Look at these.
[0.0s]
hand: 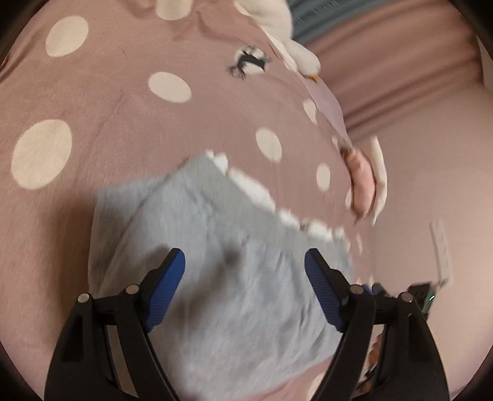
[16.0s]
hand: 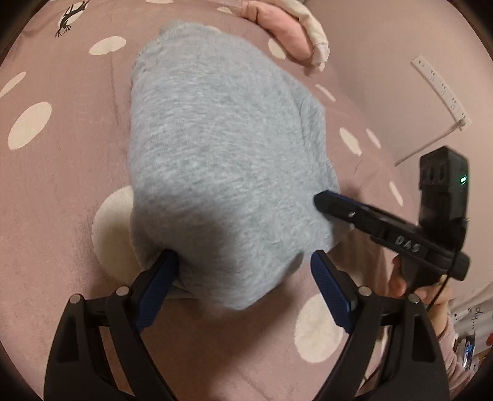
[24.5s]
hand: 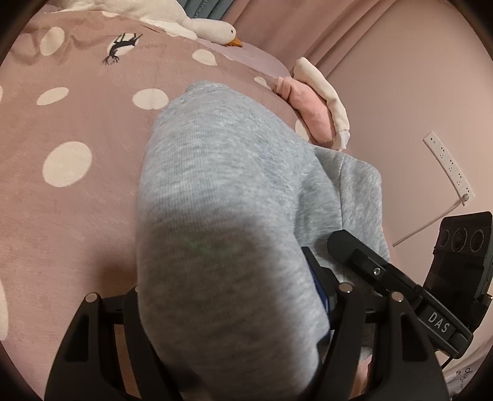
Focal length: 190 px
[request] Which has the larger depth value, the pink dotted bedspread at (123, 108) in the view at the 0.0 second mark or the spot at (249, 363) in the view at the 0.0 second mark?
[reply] The pink dotted bedspread at (123, 108) in the view at the 0.0 second mark.
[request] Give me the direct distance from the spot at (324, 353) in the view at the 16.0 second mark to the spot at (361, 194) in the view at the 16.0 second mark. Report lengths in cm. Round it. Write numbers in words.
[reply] Twenty-two centimetres.
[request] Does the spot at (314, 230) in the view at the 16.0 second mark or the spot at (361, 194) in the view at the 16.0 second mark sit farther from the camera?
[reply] The spot at (361, 194) in the view at the 16.0 second mark.
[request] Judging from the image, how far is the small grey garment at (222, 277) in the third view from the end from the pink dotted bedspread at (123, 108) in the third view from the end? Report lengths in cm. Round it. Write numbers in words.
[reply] Twenty-one centimetres.
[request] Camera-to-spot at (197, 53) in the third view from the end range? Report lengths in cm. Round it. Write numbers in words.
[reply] Twenty-four centimetres.
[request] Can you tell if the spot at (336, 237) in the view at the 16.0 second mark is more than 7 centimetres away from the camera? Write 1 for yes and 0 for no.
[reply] 1
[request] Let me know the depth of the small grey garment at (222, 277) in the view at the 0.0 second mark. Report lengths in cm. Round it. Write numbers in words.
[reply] Seventeen centimetres.
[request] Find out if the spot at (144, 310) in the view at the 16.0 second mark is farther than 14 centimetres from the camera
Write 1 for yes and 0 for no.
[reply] 0
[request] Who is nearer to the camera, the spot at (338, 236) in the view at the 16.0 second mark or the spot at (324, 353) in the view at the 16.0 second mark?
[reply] The spot at (324, 353) in the view at the 16.0 second mark.
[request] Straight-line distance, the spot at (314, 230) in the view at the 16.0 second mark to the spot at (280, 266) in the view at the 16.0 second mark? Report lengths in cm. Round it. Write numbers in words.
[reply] Five centimetres.
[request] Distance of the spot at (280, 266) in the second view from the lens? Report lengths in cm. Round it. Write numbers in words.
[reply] Twelve centimetres.
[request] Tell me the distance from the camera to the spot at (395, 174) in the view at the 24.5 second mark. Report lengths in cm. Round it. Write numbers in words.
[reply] Seventy-seven centimetres.
